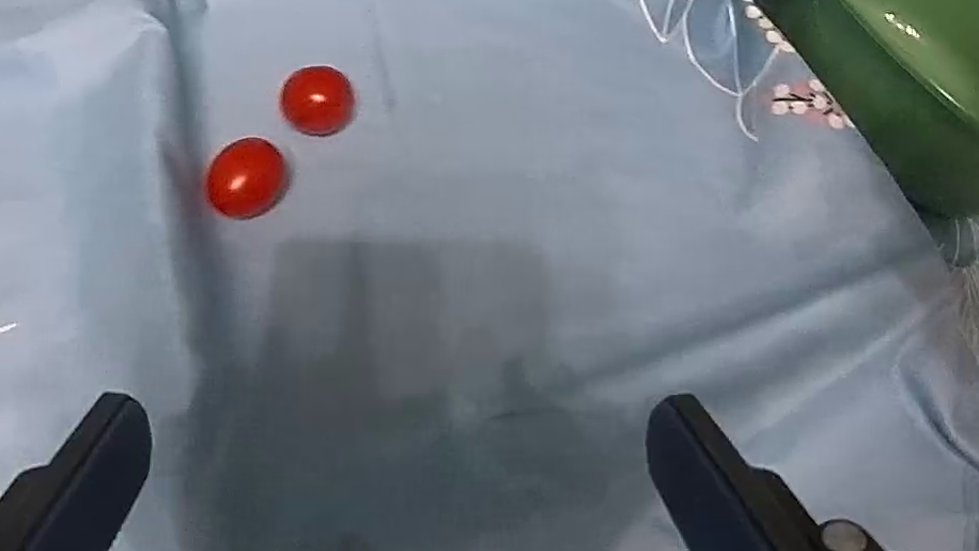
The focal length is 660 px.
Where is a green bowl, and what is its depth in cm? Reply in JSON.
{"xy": [912, 70], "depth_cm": 20.3}
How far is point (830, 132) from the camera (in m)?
0.238
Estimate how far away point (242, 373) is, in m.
0.193
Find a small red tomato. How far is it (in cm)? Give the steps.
Location: (246, 175)
Edges: (215, 209), (277, 147)
Size in pixels = √((277 − 215)² + (209 − 147)²) = 88 px
Physical size ≈ 3.1 cm
Depth = focal length × physical size / size in pixels = 660 × 3.1 / 88 = 23.2 cm
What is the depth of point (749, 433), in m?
0.173
